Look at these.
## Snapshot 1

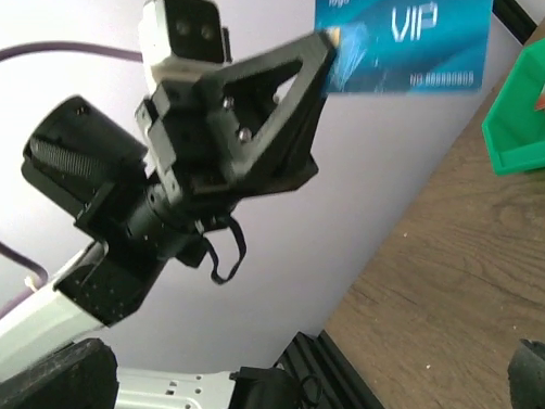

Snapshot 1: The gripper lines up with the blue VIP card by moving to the right.
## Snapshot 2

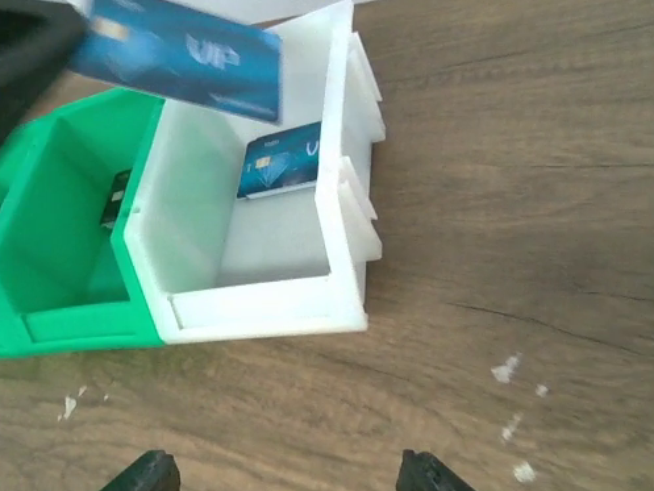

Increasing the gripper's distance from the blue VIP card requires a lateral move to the right.
